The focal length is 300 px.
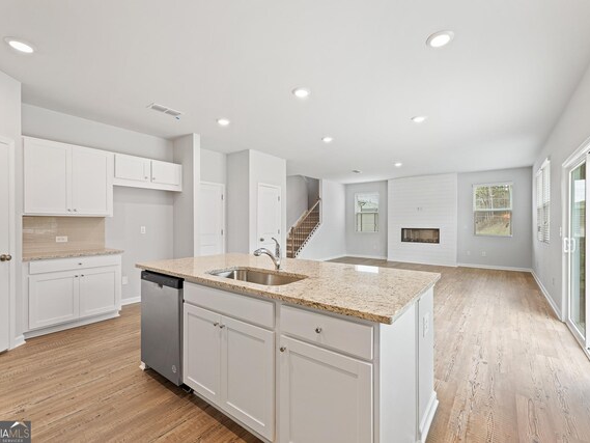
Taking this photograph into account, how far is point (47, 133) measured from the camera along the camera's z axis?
370 cm

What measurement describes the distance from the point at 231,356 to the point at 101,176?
331 cm

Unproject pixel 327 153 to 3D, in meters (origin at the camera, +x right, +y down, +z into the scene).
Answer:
(0.63, -1.35, 5.90)

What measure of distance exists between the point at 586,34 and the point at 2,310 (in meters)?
5.46

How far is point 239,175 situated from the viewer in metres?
5.69

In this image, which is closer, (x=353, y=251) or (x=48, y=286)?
(x=48, y=286)

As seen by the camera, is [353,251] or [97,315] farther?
[353,251]

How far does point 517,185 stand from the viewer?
756 centimetres

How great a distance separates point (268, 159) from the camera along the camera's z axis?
601 cm

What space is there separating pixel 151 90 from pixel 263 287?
2.64 metres

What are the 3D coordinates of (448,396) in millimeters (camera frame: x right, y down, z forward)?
(1132, 1293, 2201)

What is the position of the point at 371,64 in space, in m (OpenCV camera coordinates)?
(0.67, -1.36, 2.60)

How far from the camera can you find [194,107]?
11.8 ft

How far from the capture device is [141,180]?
14.2 ft

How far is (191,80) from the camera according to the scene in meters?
2.92

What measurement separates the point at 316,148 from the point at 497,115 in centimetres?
280

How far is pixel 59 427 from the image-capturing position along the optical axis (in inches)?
73.5

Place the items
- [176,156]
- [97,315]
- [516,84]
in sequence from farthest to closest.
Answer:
[176,156], [97,315], [516,84]

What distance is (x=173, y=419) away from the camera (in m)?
1.94

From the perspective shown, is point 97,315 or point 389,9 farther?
point 97,315

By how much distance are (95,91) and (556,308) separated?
20.8 ft

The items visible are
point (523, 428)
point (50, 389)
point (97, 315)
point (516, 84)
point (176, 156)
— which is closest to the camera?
point (523, 428)

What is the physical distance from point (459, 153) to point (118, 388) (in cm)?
638
